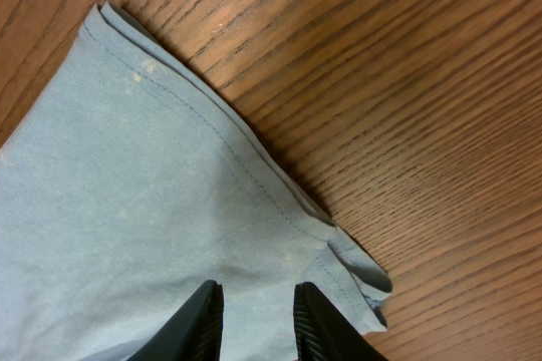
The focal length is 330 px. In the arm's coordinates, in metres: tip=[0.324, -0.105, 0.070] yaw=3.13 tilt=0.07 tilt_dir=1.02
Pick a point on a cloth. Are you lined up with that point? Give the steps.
Cloth: pixel (133, 201)
Spot straight below the gripper: (263, 175)
Error right in the image ≈ -0.070 m
Error up in the image ≈ -0.018 m
Image right, in the arm's axes = (cos(yaw), sin(yaw)) = (cos(3.13), sin(3.13)) = (-1.000, 0.012)
Image up, in the arm's axes = (-sin(yaw), cos(yaw)) = (-0.012, -1.000)
Move = error right × image right + error up × image up = -0.070 × (-1.000, 0.012) + (-0.018) × (-0.012, -1.000) = (0.070, 0.017) m
New position = tip + move = (0.324, -0.105) + (0.070, 0.017) = (0.394, -0.088) m
Distance to move = √(0.070² + 0.017²) = 0.072 m
Lined up (within 0.02 m)? 0.072 ≥ 0.02, so no
